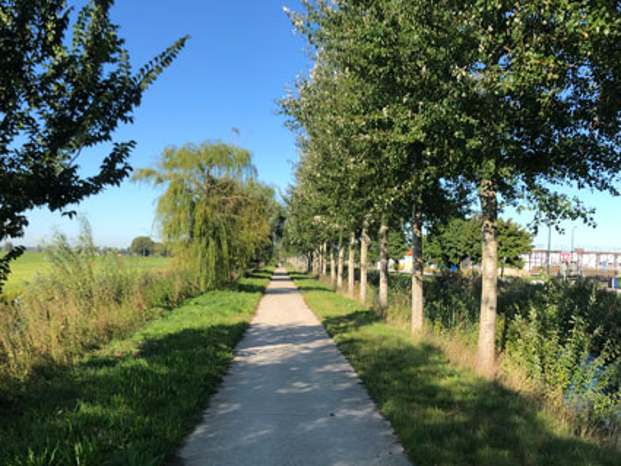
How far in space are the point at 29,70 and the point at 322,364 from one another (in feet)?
21.2

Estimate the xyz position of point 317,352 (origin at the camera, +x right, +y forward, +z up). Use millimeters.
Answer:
(151, 9633, -2491)

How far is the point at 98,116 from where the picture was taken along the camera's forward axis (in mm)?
5622

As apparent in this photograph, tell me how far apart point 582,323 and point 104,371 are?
7951 mm

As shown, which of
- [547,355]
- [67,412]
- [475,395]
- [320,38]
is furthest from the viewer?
[320,38]

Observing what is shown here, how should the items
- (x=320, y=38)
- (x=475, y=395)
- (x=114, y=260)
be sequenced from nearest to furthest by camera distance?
(x=475, y=395), (x=320, y=38), (x=114, y=260)

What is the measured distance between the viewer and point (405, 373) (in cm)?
752

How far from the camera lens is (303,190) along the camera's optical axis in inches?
929

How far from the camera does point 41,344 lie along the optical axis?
26.3 feet

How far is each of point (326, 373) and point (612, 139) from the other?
603cm

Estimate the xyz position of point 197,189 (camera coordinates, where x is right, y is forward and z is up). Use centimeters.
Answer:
(-503, 2033, 197)

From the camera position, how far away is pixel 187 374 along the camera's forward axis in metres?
7.03

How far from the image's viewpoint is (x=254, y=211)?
23.0m

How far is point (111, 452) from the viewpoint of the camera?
4299 mm

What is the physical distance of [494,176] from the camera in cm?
760

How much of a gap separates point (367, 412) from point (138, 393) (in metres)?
2.93

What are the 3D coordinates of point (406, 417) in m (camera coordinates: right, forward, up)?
(1.13, 5.45, -2.15)

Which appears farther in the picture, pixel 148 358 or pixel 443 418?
pixel 148 358

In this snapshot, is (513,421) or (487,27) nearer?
(513,421)

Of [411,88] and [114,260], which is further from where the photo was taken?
[114,260]

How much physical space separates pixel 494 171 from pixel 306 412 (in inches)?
180

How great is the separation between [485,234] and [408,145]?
221 centimetres

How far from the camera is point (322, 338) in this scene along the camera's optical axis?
11405 millimetres
